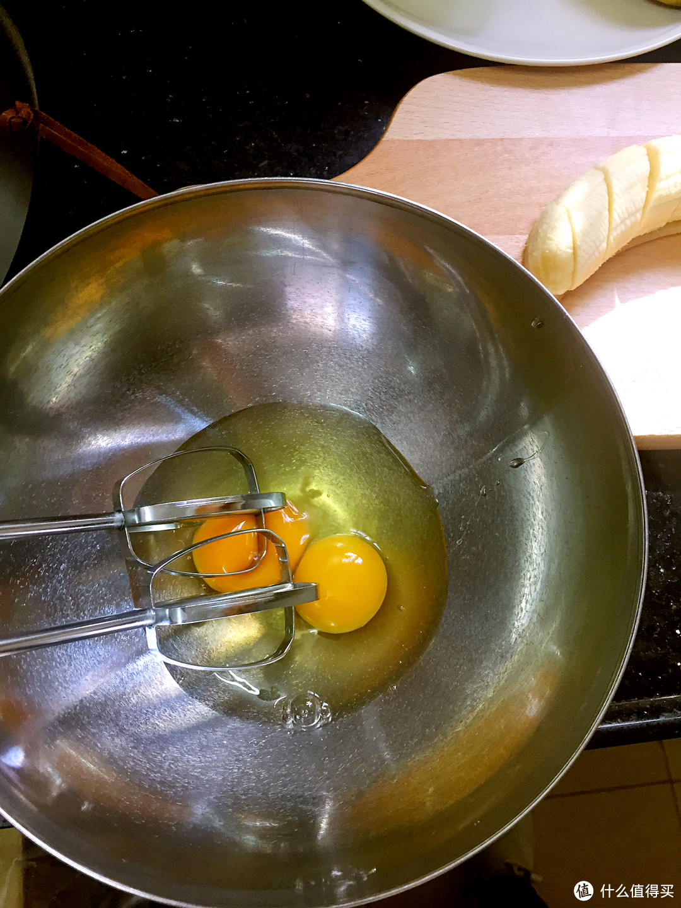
Q: Camera-to-surface at [79, 357] range (meters)?
A: 0.253 metres
Q: How far is the sliced banana at pixel [570, 234] from where the picture was taken (meters)?
A: 0.267 metres
Q: quick q: the surface at [373, 229] under 0.15 metres from the cam?
A: no
Q: camera to the surface at [128, 264] distance pls
Report lengths in meters.
A: 0.248 metres
Q: How far back from the lens is the surface at [158, 539] (meters)?
A: 0.269 metres
Q: What's the straight distance from the surface at [79, 357] over to the sliced banana at pixel [570, 234] (meters)?
A: 0.177 metres
